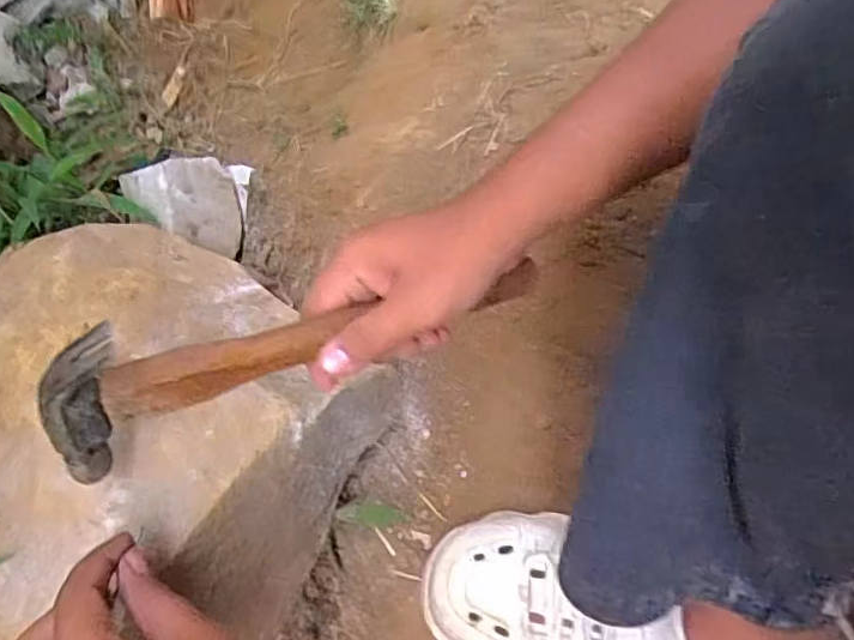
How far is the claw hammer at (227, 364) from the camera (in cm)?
38.2
